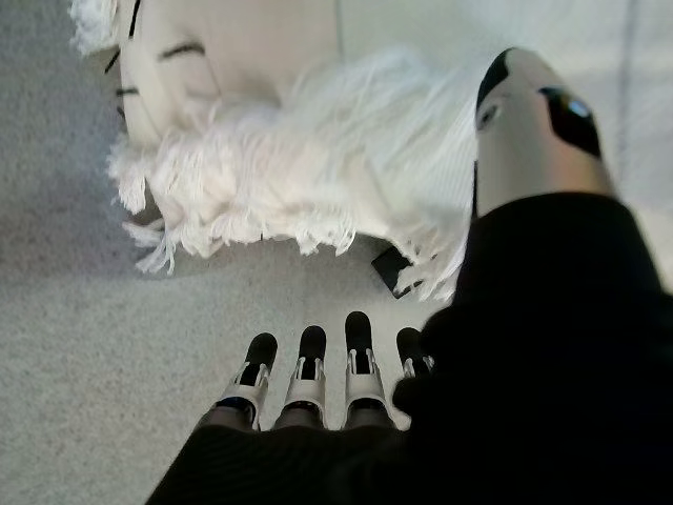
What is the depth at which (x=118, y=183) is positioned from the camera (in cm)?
31.3

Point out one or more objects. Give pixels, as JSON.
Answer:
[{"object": "fringe", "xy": [285, 179]}]
